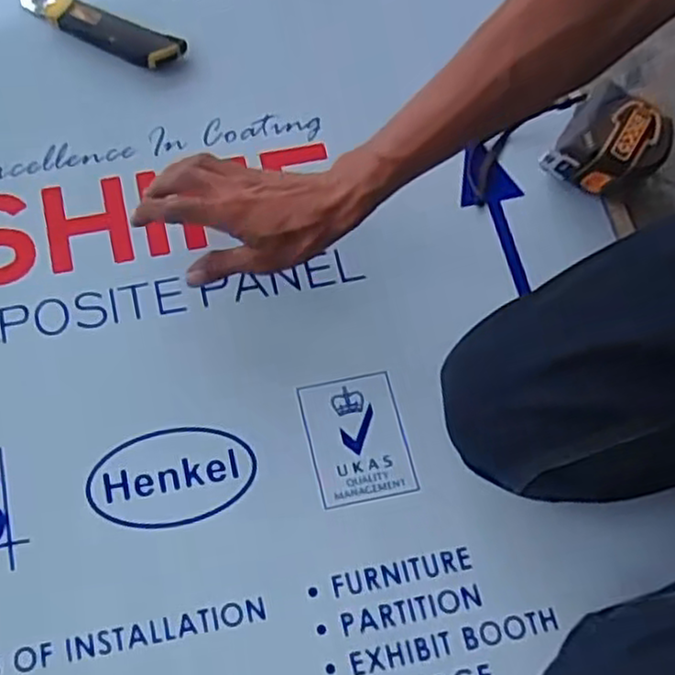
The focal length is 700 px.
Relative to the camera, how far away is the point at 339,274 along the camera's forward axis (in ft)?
1.899

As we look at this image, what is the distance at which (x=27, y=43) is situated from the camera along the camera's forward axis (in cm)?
58.9

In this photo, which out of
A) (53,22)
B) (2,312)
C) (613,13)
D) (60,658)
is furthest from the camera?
(53,22)

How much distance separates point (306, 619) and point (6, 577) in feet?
0.707

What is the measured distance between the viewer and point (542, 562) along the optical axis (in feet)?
1.782

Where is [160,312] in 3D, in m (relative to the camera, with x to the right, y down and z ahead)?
(-0.143, -0.020, 0.540)

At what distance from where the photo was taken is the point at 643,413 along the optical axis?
43.8 cm

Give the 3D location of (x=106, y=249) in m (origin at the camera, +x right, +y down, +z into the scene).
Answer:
(-0.191, -0.072, 0.548)

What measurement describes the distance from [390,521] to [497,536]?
7.8 cm

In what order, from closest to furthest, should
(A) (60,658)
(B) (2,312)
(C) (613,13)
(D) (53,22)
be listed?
(C) (613,13) → (A) (60,658) → (B) (2,312) → (D) (53,22)

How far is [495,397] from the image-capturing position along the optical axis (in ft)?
1.545

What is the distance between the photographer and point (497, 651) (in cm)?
52.3

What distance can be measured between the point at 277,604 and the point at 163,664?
0.089 metres

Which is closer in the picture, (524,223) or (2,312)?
(2,312)

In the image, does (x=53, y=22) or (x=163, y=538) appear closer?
(x=163, y=538)

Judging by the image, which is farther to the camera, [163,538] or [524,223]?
[524,223]

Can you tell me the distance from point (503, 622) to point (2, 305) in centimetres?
44.4

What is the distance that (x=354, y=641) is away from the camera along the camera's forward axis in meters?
0.507

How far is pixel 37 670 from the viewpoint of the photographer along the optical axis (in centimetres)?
45.5

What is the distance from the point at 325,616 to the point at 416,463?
0.131m

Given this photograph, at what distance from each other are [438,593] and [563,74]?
355 mm

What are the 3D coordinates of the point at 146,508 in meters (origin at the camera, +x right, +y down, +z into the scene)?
(-0.142, 0.126, 0.498)

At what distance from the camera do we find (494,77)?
422mm
